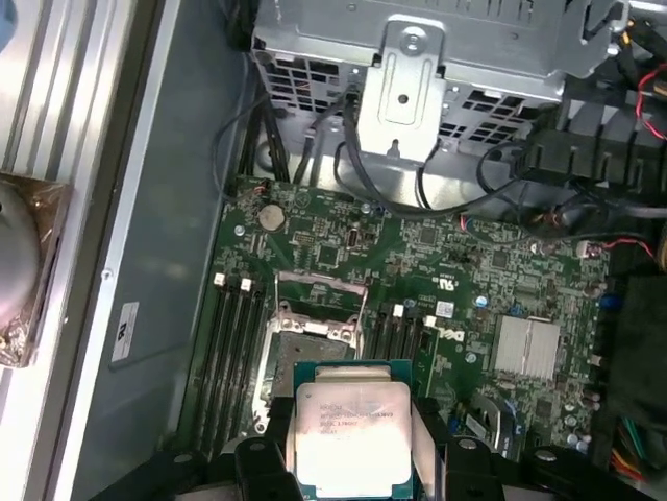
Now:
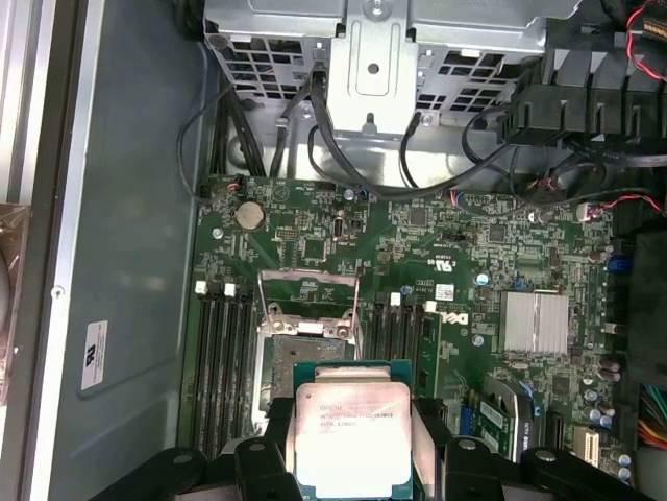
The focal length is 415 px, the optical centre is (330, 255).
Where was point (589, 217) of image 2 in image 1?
[587, 254]
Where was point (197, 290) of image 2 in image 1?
[215, 281]
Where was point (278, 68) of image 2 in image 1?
[314, 85]
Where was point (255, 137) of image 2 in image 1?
[284, 143]
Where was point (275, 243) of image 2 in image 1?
[292, 246]
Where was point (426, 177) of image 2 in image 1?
[439, 200]
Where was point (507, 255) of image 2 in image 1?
[506, 281]
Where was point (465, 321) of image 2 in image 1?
[461, 339]
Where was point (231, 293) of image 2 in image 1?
[247, 288]
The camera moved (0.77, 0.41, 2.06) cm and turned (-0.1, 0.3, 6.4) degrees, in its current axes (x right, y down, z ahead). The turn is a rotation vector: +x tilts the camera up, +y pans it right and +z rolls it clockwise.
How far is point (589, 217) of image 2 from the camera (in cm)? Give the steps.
In image 1: (587, 254)
Lens distortion: small
Corrected for the turn = (587, 254) rotated by (0.1, -0.3, -6.4) degrees = (582, 225)
Parallax in y = 225 - 217 = 8 px, too small to triangulate
Depth by eye ≈ 29.6 cm
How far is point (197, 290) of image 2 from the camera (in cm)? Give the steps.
In image 1: (215, 281)
Lens distortion: small
Corrected for the turn = (215, 281) rotated by (0.1, -0.3, -6.4) degrees = (216, 293)
Parallax in x = 216 - 197 = 19 px
Pixels from centre = 216 - 330 = -114 px
Depth = (focal length × move right - pixels from centre × move ahead) / parallax = (415 × 0.77 - (-114) × 2.06) / 19 = (319.55 - (-234.84)) / 19 = 554.39 / 19 = 29.2 cm
